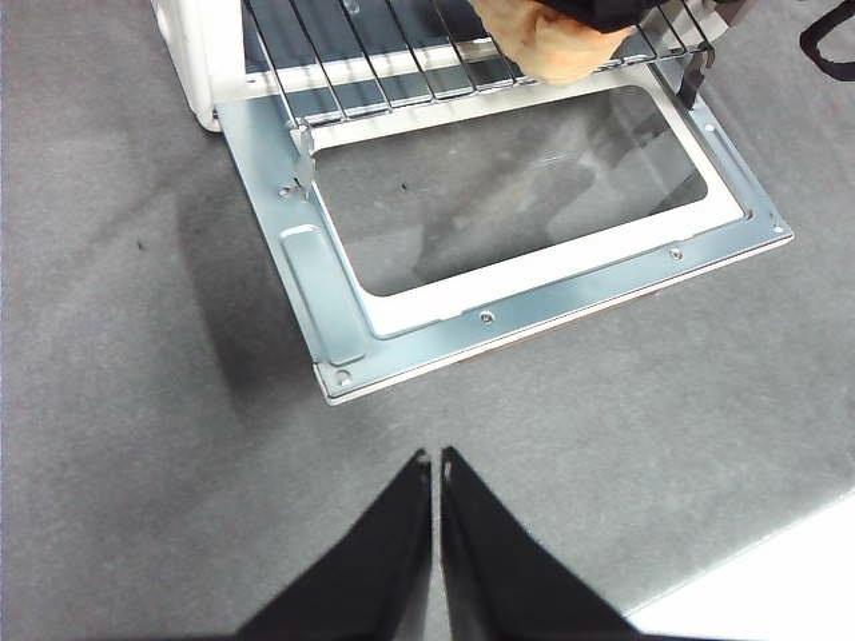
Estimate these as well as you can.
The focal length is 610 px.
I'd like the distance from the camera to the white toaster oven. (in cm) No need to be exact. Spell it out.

thirty-six centimetres

